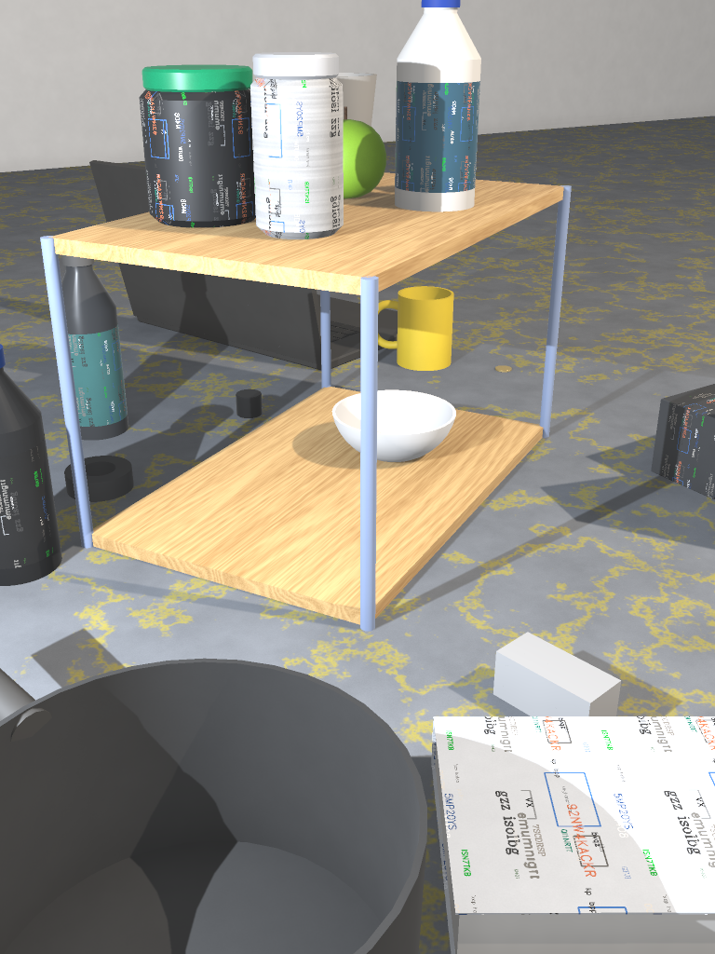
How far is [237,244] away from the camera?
68.6 centimetres

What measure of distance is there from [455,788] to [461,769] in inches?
0.60

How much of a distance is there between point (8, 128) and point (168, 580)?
235.6 cm

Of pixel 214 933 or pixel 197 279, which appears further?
pixel 197 279

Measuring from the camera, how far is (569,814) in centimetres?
49.2

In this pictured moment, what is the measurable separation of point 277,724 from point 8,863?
0.14 m

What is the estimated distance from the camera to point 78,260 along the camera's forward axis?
95.3 centimetres

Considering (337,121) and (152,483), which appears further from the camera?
(152,483)

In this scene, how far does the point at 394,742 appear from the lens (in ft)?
1.38

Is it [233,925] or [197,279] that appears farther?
[197,279]

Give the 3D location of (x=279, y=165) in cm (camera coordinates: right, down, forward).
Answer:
(-5.3, -21.3, 67.5)

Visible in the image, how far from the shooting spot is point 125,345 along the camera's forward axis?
130.8 cm

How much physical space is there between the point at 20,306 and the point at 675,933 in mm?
1304

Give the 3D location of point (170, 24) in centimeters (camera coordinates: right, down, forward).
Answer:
(-54.1, -131.0, 286.1)

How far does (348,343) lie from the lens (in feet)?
4.18

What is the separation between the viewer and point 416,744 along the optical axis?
1.940ft

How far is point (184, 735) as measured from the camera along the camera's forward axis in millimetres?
489

